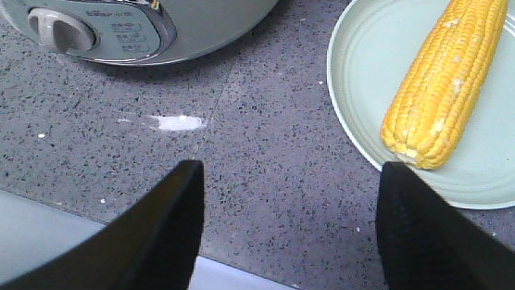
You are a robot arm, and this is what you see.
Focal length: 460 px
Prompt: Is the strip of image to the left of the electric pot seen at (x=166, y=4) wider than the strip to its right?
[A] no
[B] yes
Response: A

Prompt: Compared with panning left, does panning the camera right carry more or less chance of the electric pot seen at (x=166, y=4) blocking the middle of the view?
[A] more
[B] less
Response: B

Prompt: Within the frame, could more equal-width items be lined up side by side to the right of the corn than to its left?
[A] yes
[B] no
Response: B

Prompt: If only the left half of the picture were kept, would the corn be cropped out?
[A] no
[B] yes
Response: B

